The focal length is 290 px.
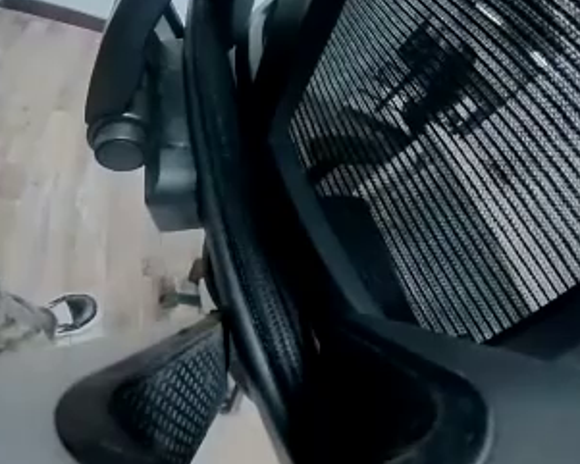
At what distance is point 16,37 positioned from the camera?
34.33 inches

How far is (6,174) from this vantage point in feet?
2.378

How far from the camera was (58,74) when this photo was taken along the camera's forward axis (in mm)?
961

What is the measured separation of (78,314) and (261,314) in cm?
88.7

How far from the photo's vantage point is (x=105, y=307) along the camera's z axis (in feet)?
2.627

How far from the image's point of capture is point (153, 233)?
0.986 meters

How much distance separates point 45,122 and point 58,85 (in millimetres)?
238

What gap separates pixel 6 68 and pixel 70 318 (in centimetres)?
113.6

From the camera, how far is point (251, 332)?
9.9 centimetres

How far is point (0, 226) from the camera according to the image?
2.215ft

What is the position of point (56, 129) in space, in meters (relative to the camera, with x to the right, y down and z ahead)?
(-0.912, -0.357, 0.885)

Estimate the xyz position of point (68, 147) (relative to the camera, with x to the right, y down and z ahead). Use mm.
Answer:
(-842, -286, 896)

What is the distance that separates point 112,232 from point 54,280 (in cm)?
24.5

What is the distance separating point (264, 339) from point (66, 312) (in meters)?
0.893

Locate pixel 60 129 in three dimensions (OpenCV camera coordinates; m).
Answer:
(-0.899, -0.359, 0.894)

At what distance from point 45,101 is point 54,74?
0.192 m

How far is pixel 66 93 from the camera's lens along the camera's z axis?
3.141 ft

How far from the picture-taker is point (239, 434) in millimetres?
855
